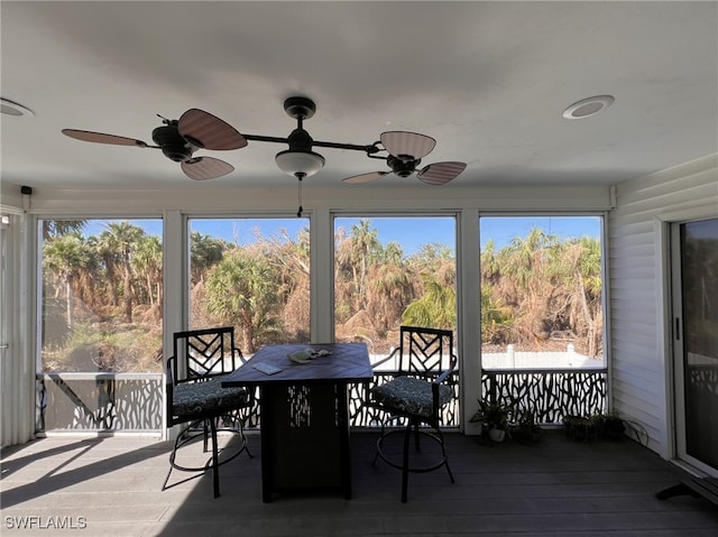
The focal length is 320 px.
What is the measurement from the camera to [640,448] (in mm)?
2895

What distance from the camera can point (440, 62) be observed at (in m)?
1.31

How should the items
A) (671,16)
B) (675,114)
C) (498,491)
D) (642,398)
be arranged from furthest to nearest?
(642,398)
(498,491)
(675,114)
(671,16)

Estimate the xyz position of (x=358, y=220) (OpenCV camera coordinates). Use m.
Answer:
(-0.01, -0.50, 3.34)

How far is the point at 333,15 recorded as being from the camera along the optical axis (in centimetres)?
108

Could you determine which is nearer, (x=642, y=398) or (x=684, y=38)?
(x=684, y=38)

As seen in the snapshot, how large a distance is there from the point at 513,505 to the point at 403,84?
2718mm

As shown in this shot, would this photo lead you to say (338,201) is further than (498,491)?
Yes

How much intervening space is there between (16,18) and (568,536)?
3562mm

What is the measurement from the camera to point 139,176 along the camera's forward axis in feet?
9.18

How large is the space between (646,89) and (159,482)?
3.94 m

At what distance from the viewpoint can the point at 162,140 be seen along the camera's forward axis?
137cm

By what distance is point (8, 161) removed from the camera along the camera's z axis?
239 centimetres

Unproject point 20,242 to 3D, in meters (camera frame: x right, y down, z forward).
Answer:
(-3.30, -0.25, 3.12)

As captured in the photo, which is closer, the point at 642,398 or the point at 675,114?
the point at 675,114

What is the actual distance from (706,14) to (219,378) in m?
3.55

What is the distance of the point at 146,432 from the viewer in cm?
326

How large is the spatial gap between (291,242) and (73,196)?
215cm

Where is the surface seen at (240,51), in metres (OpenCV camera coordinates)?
(-0.46, -0.84, 1.24)

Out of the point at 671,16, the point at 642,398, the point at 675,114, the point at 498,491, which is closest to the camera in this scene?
the point at 671,16

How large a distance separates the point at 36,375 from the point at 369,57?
4286 mm

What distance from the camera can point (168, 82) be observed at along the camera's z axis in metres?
1.43

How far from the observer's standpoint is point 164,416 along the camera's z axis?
3.26m
